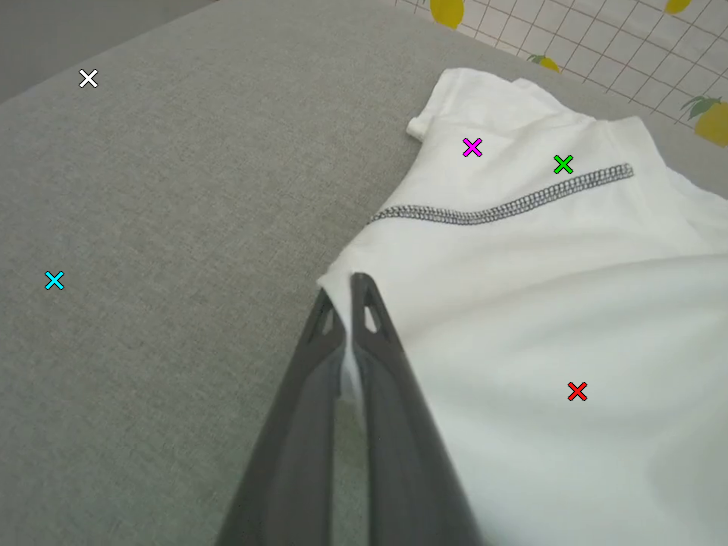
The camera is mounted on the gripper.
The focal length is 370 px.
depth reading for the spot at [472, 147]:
238mm.
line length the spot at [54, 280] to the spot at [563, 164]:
289mm.
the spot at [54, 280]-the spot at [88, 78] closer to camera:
The spot at [54, 280].
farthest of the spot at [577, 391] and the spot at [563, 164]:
The spot at [563, 164].
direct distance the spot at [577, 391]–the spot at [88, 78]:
355mm.
